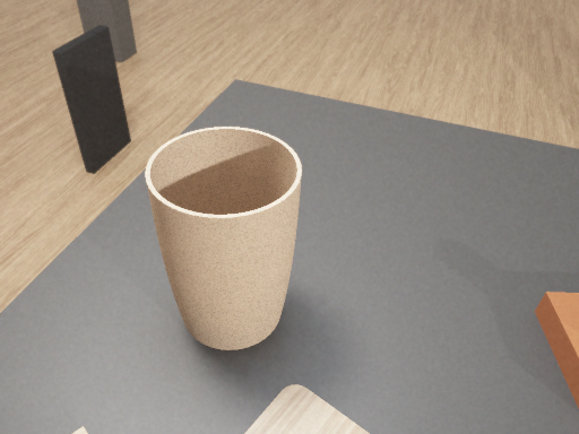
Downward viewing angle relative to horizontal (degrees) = 41
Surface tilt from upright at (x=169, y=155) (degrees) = 0
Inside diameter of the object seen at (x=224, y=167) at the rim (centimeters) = 8.6
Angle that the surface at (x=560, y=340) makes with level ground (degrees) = 90
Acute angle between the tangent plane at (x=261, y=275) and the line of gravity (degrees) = 2
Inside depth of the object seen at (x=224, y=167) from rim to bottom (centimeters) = 12.6
